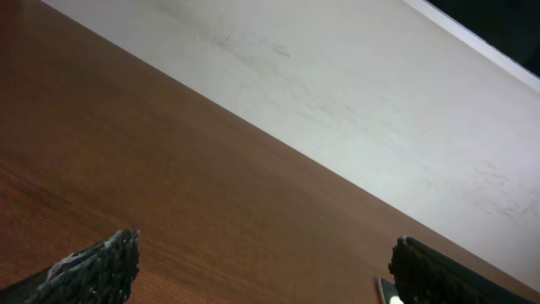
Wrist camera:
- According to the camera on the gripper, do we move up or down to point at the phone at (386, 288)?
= down
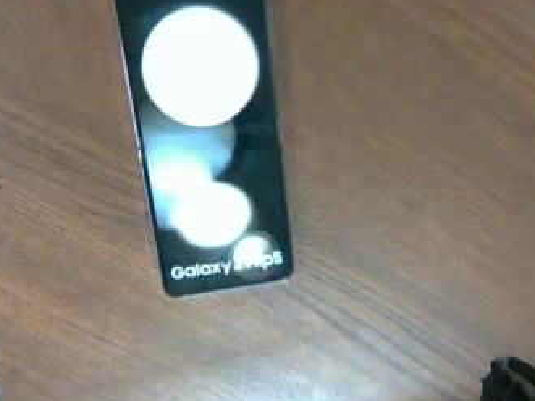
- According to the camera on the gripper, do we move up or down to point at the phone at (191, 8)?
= up
